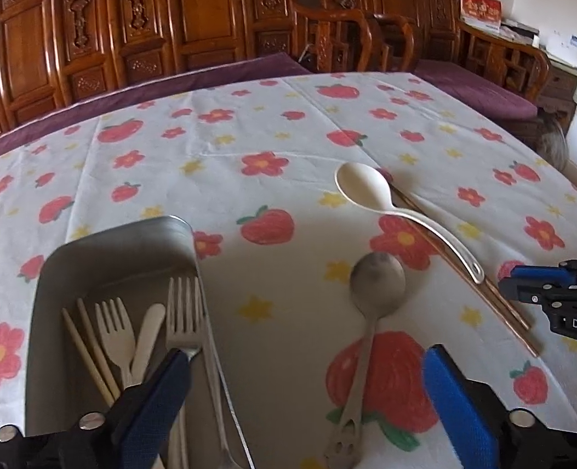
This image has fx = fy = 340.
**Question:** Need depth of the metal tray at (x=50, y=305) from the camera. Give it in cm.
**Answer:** 19.6cm.

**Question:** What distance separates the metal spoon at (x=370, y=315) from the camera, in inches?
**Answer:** 9.1in.

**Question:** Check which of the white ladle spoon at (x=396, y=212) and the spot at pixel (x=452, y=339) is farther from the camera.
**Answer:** The white ladle spoon at (x=396, y=212).

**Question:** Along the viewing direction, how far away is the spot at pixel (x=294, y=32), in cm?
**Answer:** 111.2cm.

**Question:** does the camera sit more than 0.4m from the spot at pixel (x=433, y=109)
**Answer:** Yes.

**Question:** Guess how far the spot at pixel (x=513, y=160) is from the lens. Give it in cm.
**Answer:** 41.7cm.

